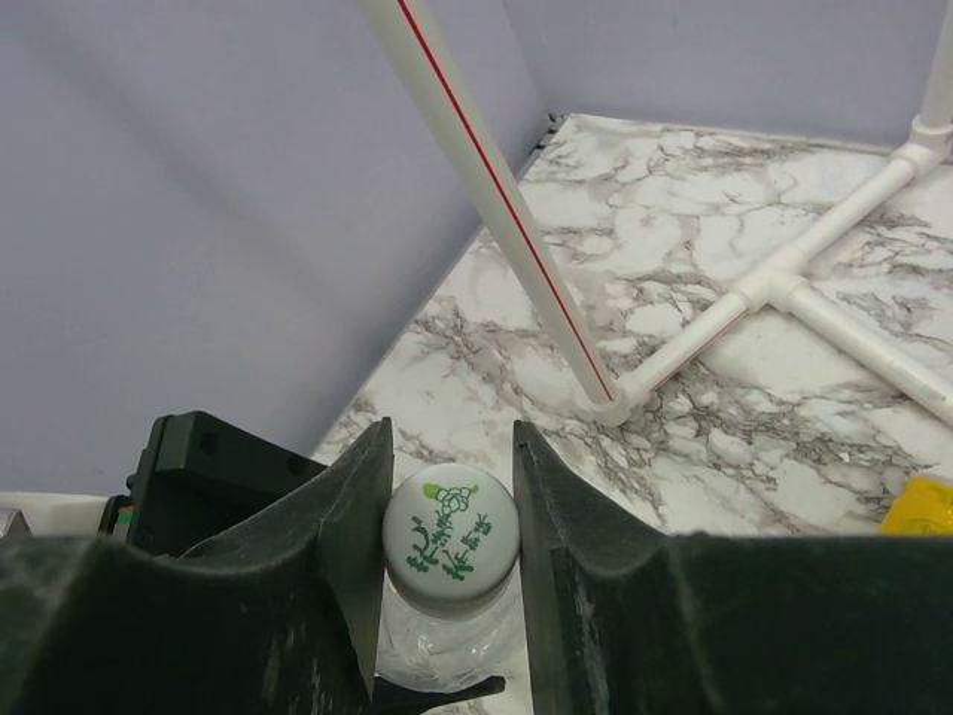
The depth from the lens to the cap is 0.12 m.
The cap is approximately 0.03 m in width.
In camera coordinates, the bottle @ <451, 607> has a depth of 0.11 m.
